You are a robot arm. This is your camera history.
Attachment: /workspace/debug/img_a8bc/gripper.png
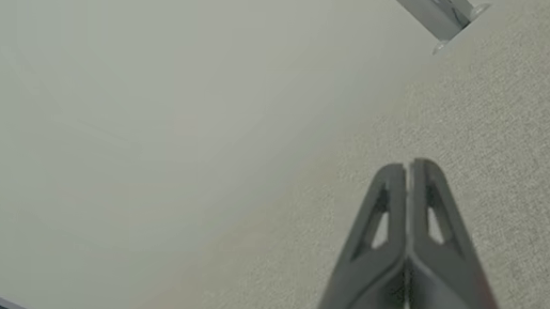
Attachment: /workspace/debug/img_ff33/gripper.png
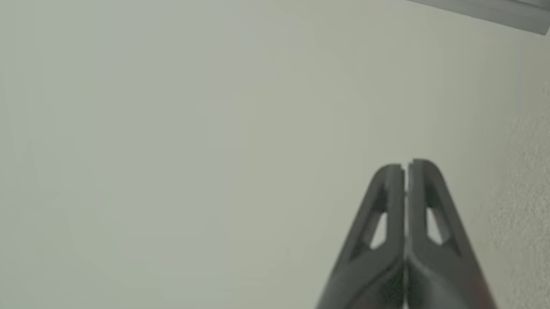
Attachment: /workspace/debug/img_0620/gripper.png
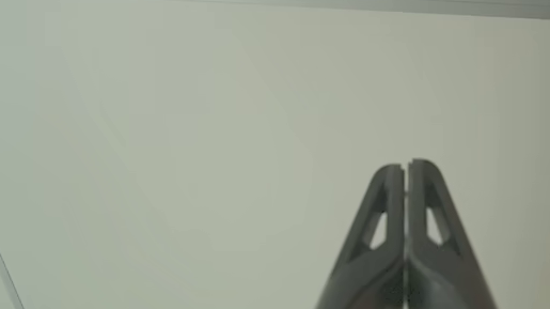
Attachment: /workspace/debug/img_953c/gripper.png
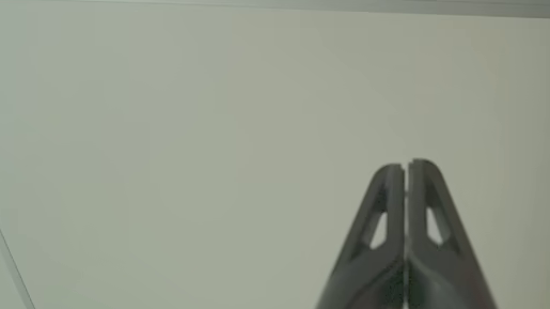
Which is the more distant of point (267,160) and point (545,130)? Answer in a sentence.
Of point (267,160) and point (545,130), the camera is farther from point (267,160).
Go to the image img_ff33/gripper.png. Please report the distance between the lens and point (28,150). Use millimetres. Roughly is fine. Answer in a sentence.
Point (28,150) lies at roughly 986 millimeters from the camera.
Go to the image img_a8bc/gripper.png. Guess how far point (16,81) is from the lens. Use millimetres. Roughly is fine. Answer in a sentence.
Point (16,81) appears at a camera distance of 897 millimeters.
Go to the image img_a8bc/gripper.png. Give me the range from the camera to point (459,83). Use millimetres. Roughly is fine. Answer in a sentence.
Seen from the camera, point (459,83) lies at a depth of 379 millimeters.
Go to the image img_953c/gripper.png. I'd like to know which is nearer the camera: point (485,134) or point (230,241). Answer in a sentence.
Comparing how far point (485,134) and point (230,241) are from the camera, the nearer is point (485,134).
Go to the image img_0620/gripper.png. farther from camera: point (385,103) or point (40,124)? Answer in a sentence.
Seen from the camera, of point (385,103) and point (40,124) the further one is point (40,124).
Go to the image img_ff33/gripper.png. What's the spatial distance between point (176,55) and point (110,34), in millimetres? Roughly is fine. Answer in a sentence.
distance from point (176,55) to point (110,34) is roughly 97 millimeters
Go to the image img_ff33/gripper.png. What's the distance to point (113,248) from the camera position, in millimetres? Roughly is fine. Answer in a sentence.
The camera sees point (113,248) at a depth of 1071 millimeters.
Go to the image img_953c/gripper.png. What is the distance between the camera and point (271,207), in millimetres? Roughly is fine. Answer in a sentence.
The camera's distance to point (271,207) comes out to 943 millimeters.
